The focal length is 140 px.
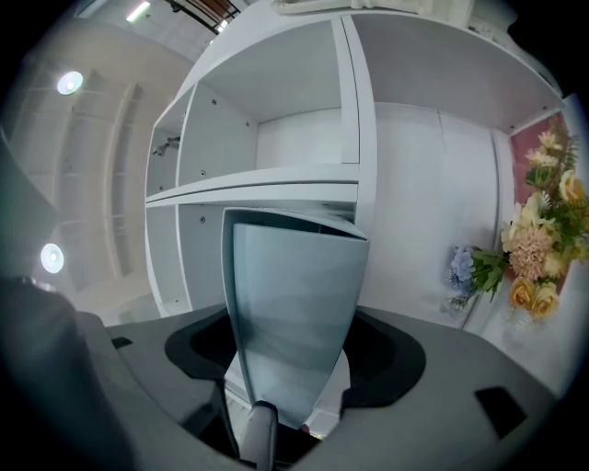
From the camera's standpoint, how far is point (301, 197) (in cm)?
12.9

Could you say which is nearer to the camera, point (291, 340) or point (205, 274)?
point (291, 340)

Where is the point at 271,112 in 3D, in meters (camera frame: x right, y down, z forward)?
(-0.068, -0.374, 0.332)

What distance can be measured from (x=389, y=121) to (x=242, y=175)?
39.0cm

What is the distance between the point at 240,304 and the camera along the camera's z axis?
6.6cm

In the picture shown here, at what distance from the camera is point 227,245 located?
0.063 meters

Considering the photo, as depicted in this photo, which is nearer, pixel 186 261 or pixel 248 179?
pixel 248 179

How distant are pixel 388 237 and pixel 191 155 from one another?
486mm

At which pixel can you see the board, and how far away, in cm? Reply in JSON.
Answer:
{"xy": [290, 304], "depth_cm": 6.0}

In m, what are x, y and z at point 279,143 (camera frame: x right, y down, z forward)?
(-0.044, -0.287, 0.375)

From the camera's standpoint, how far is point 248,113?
1.075 ft

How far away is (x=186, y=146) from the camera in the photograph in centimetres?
21.4

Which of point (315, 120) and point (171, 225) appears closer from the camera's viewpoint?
point (315, 120)

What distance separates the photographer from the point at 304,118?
1.086 feet

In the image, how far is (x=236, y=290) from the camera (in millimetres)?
65

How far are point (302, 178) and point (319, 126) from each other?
322 mm

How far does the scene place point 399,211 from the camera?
28.2 cm

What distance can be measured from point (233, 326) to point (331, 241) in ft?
0.228
